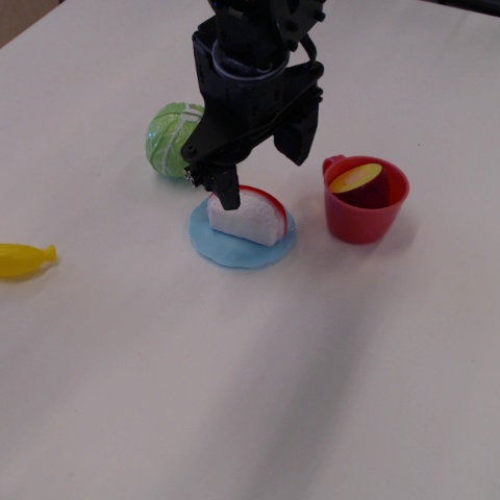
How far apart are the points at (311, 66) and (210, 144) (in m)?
0.080
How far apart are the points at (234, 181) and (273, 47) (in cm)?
9.1
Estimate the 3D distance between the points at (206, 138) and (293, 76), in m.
0.066
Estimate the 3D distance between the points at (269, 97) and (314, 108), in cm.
4.7
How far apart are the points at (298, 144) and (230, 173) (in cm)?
6.1
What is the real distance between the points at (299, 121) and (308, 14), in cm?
8.8
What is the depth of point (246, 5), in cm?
29.4
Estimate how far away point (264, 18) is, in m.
0.289
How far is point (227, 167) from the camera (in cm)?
36.7
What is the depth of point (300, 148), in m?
0.404
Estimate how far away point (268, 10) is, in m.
0.291
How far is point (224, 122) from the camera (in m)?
0.363
